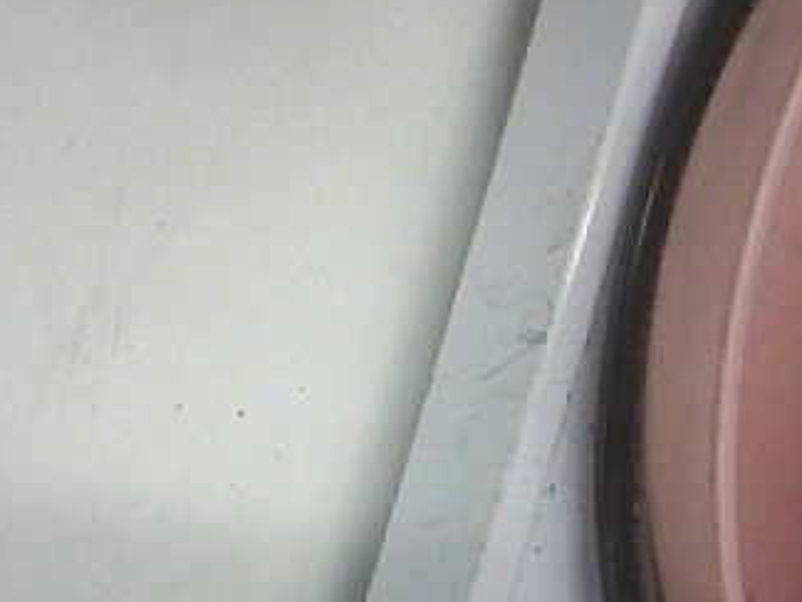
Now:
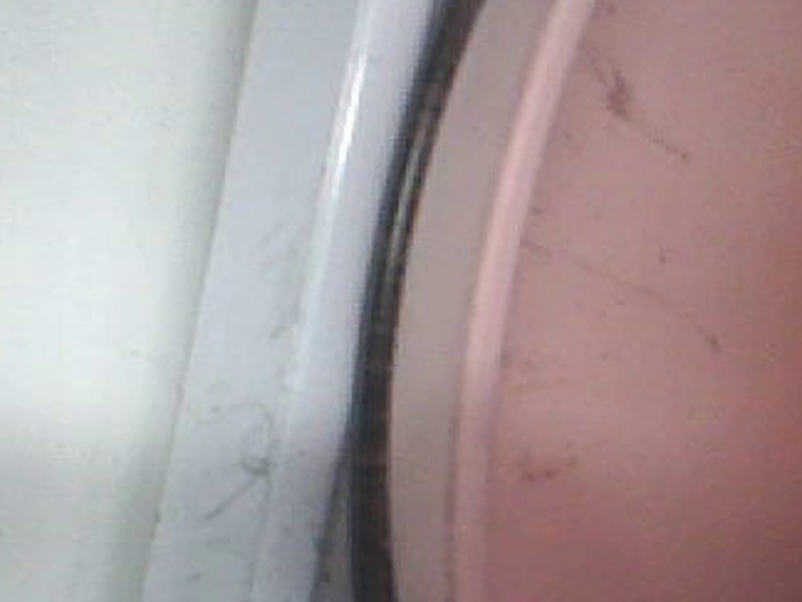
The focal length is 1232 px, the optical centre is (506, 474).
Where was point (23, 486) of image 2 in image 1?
[322, 358]
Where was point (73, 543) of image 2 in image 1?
[347, 405]
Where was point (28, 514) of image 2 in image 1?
[322, 378]
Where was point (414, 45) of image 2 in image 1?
[664, 63]
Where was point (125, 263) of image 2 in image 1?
[404, 204]
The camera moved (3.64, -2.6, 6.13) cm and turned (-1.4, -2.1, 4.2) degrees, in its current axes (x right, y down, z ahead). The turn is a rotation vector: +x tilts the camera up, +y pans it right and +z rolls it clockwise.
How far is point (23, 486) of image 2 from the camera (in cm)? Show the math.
In image 1: (322, 358)
Lens distortion: small
Corrected for the turn = (322, 358) rotated by (1.4, 2.1, -4.2) degrees = (358, 340)
Shift in x = 358 − 23 = 335 px
Pixels from centre = 358 − 506 = -148 px
Depth = (focal length × move right − pixels from centre × move ahead) ÷ shift = (1232 × 3.64 − (-148) × 6.13) ÷ 335 = (4484.48 − (-907.24)) ÷ 335 = 5391.72 ÷ 335 = 16.1 cm
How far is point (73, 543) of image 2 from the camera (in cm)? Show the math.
In image 1: (347, 405)
Lens distortion: small
Corrected for the turn = (347, 405) rotated by (1.4, 2.1, -4.2) degrees = (387, 385)
Shift in x = 387 − 73 = 314 px
Pixels from centre = 387 − 506 = -119 px
Depth = (focal length × move right − pixels from centre × move ahead) ÷ shift = (1232 × 3.64 − (-119) × 6.13) ÷ 314 = (4484.48 − (-729.47)) ÷ 314 = 5213.95 ÷ 314 = 16.6 cm
